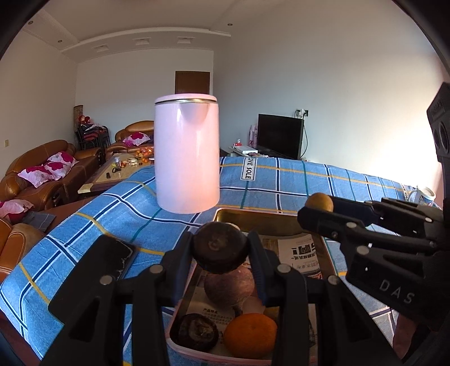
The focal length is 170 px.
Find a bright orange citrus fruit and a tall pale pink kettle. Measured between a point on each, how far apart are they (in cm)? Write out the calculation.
Bright orange citrus fruit: pixel (251, 332), depth ≈ 10.1 cm
Tall pale pink kettle: pixel (187, 153), depth ≈ 27.9 cm
Offset across the image ≈ 19.2 cm
Depth offset = 27.9 - 10.1 = 17.8 cm
Straight-line distance = sqrt(offset across the image^2 + depth offset^2) = sqrt(19.2^2 + 17.8^2) = 26.2 cm
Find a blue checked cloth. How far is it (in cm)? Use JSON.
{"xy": [309, 183], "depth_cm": 40.8}
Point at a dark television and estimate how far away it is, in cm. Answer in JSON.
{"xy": [280, 135], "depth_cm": 175.1}
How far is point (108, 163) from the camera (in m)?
1.734
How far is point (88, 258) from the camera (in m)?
0.172
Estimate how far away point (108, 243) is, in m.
0.207
